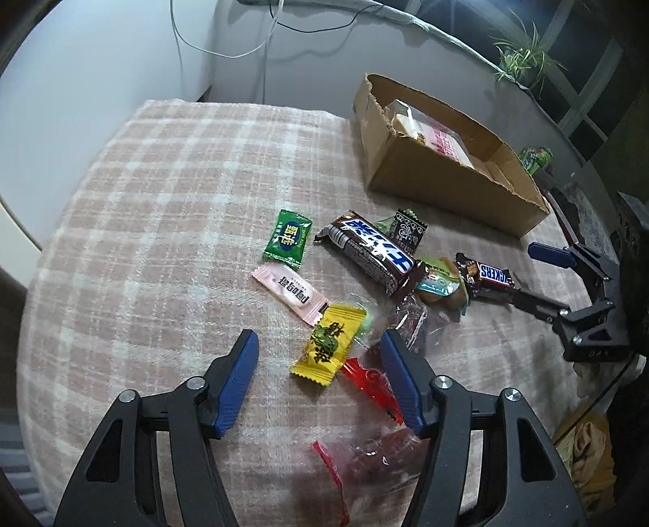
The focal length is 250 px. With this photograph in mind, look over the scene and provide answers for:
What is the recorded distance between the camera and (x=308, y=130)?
0.239 m

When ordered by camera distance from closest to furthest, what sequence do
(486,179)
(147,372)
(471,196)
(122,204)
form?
(147,372)
(122,204)
(486,179)
(471,196)

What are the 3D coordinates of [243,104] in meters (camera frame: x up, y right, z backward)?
(0.197, -0.091, -0.239)

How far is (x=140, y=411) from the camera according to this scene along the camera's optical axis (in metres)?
0.056

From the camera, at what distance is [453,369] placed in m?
0.152

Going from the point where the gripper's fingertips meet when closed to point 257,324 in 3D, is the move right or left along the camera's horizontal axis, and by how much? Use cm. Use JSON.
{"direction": "left", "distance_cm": 3.5}

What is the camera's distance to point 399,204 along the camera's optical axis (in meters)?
0.217

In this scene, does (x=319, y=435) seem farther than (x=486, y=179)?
No

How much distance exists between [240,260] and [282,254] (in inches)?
1.09

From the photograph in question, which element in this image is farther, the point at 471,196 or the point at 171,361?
the point at 471,196

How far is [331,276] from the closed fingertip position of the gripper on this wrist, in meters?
0.047

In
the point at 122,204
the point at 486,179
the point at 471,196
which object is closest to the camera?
the point at 122,204

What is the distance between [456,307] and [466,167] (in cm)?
11.6

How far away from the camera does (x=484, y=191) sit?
19.3cm

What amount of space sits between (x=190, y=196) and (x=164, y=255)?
5.4 centimetres

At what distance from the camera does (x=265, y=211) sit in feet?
0.580

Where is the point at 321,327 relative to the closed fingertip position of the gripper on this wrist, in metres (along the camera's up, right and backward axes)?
(0.004, 0.001, 0.000)

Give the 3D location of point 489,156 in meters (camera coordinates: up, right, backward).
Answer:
(0.193, 0.288, -0.320)

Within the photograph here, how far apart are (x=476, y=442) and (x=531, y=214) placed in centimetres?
25.3

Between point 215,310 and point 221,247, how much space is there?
0.140ft

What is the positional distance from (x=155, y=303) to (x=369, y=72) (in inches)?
27.91

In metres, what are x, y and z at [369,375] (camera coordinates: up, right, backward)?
(-0.057, 0.027, -0.124)

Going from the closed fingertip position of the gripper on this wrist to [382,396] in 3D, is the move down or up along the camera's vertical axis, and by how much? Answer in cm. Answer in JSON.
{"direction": "down", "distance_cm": 3.4}

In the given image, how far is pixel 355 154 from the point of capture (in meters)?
0.238

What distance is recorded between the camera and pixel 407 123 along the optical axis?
21.5cm

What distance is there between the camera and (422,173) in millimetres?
188

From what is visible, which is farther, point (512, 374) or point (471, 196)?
point (471, 196)
